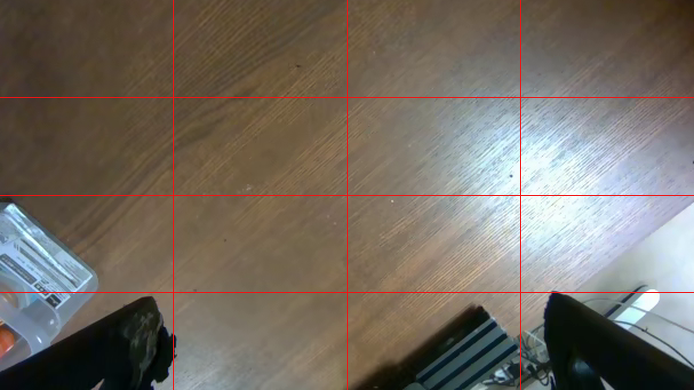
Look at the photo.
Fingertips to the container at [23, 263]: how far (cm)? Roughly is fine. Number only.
32

